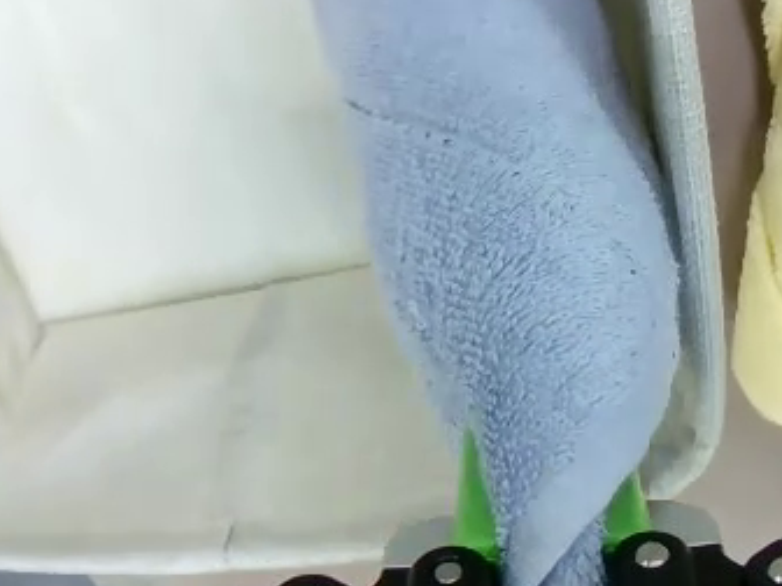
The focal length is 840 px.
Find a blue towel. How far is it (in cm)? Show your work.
Position in the image: (513, 184)
Opposite edges: (376, 257), (655, 174)
Span in pixels = √((655 − 376)² + (257 − 174)²) = 291 px
True span ≈ 5.1 cm
Distance = focal length × true span / span in pixels = 840 × 5.1 / 291 = 14.7 cm
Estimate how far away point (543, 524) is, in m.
0.115
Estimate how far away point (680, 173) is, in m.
0.162
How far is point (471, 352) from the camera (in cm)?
13.0
